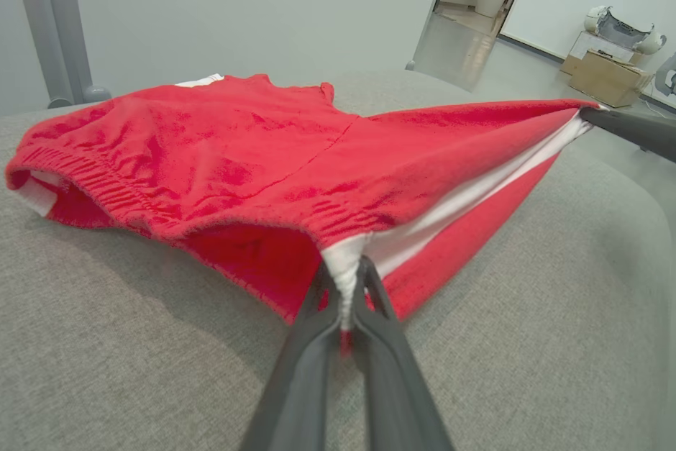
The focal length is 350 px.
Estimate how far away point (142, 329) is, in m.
0.148
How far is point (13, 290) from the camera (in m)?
0.146
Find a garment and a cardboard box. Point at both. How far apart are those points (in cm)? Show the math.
Garment: pixel (224, 166), depth ≈ 21.7 cm
Cardboard box: pixel (608, 80), depth ≈ 281.6 cm
Offset in the image plane ≈ 267.4 cm
Depth offset = 281.6 - 21.7 = 259.9 cm
Total distance = √(offset in the image plane² + depth offset²) = √(267.4² + 259.9²) = 372.9 cm
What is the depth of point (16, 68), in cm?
45.6
